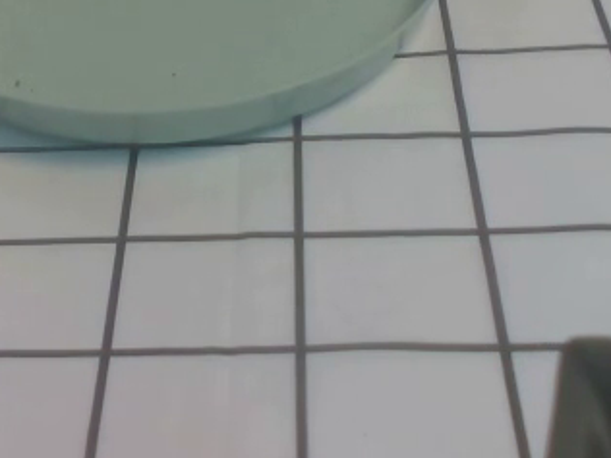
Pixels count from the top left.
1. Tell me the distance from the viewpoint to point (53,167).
Approx. 33.6 cm.
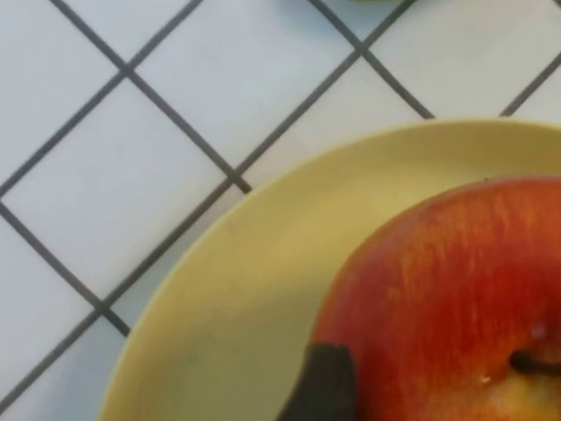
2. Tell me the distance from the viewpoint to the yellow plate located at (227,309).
Approx. 18.5 cm.
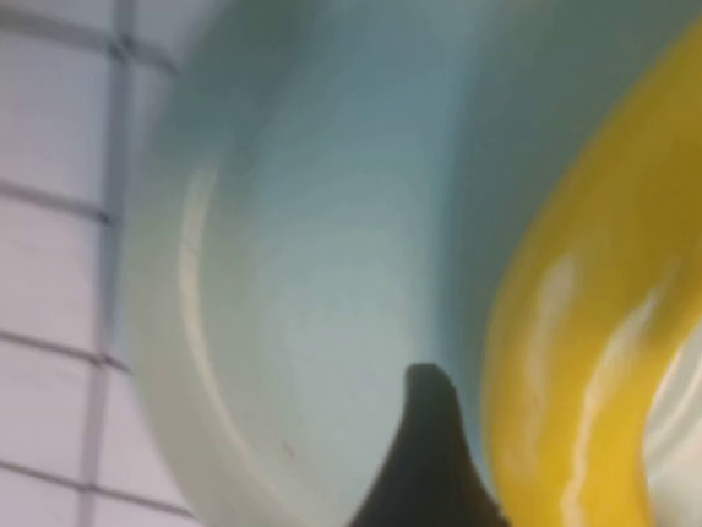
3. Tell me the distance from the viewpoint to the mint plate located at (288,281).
Approx. 18.7 cm.
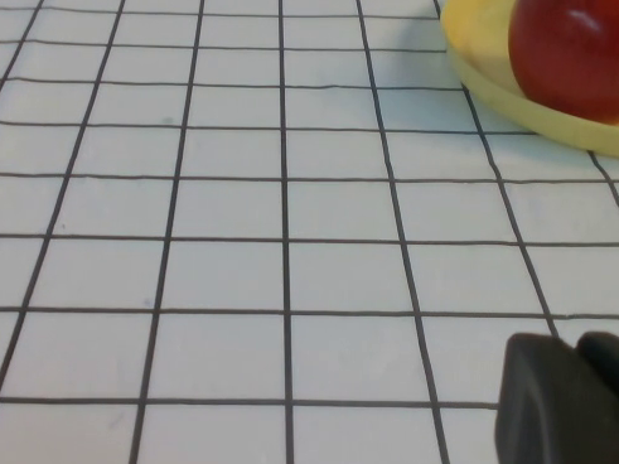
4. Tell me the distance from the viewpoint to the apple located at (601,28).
Approx. 33.4 cm.
